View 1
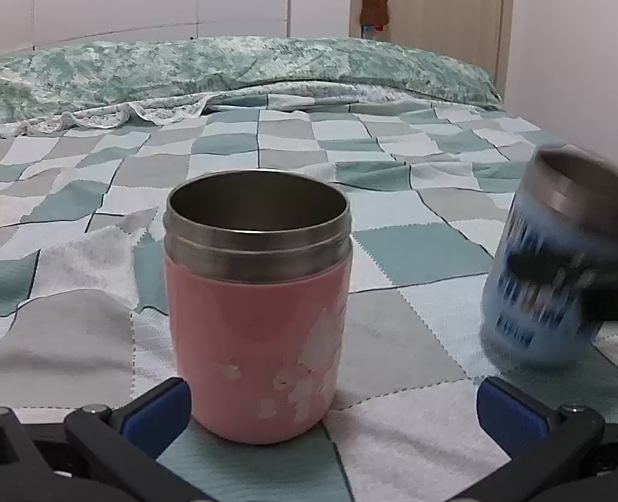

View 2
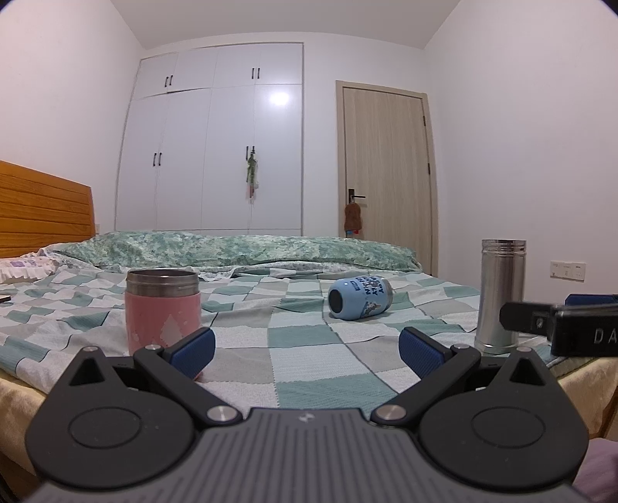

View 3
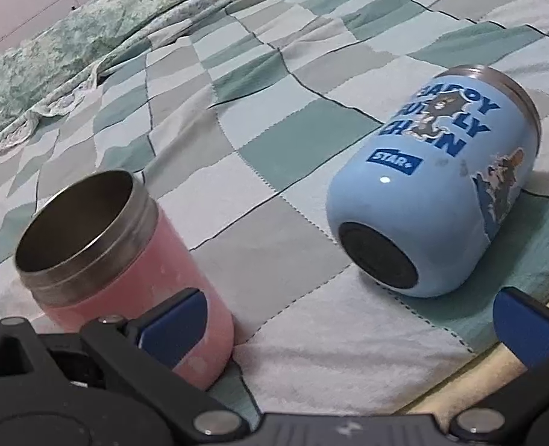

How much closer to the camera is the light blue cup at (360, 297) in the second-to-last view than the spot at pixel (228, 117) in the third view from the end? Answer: 32.2 centimetres
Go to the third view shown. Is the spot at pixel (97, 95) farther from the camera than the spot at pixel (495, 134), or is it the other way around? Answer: The spot at pixel (97, 95)
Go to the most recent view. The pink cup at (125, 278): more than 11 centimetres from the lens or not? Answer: Yep
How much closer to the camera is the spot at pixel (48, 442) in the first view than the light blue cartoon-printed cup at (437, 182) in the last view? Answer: 9.9 centimetres
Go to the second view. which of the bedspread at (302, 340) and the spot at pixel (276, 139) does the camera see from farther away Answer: The spot at pixel (276, 139)
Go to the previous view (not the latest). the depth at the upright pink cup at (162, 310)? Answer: 23.3 centimetres
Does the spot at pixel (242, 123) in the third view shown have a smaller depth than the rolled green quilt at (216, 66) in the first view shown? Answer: Yep
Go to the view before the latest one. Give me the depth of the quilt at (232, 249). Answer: 118.5 centimetres
